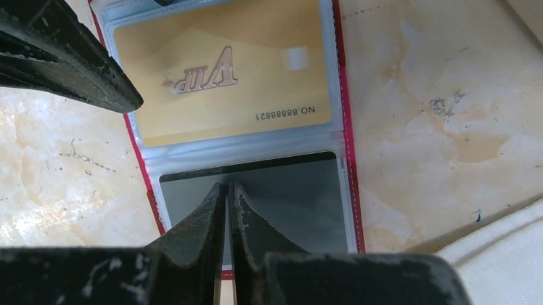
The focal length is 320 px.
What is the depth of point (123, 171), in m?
0.164
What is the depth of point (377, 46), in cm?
12.9
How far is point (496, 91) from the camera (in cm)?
12.8
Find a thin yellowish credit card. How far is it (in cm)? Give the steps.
Location: (223, 62)
Edge pixels: (213, 6), (242, 133)
Span in the image = √((242 - 213)² + (133 - 6)²) = 130 px
True span ≈ 5.4 cm
Distance = focal length × true span / span in the image = 320 × 5.4 / 130 = 13.3 cm
